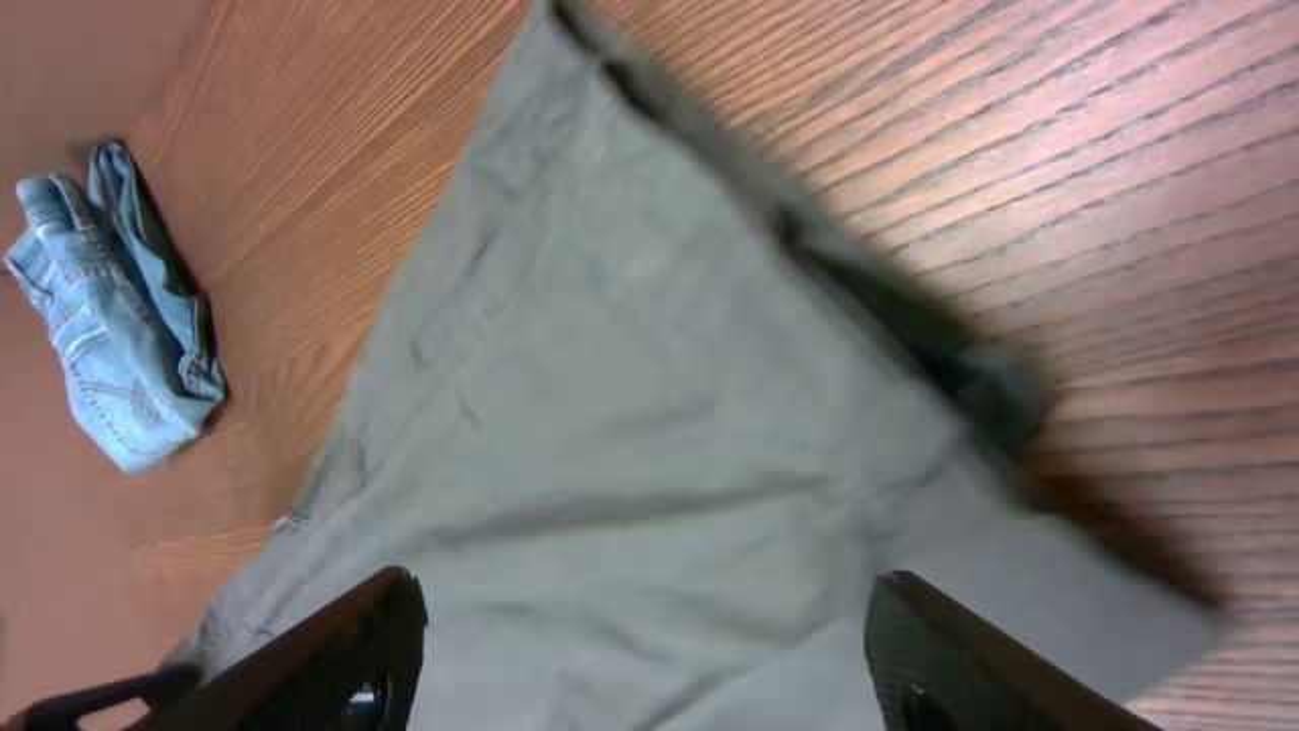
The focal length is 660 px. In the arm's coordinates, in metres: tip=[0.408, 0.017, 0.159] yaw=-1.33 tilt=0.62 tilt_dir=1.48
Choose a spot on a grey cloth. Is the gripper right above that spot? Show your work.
Grey cloth: at (652, 445)
Going straight down, the gripper lands at: (914, 371)
Gap right in the image ≈ -0.109 m
Gap up in the image ≈ -0.051 m
Image right, in the arm's axes = (cos(yaw), sin(yaw)) = (cos(-1.33), sin(-1.33)) = (0.238, -0.971)
Image up, in the arm's axes = (-sin(yaw), cos(yaw)) = (0.971, 0.238)
Move = gap right · image right + gap up · image up = -0.109 · (0.238, -0.971) + (-0.051) · (0.971, 0.238) = (-0.075, 0.094) m
New position = tip + move = (0.408, 0.017) + (-0.075, 0.094) = (0.333, 0.111) m
Distance to move = √((-0.075)² + 0.094²) = 0.120 m
Lined up (within 0.02 m)? 0.120 ≥ 0.02, so no
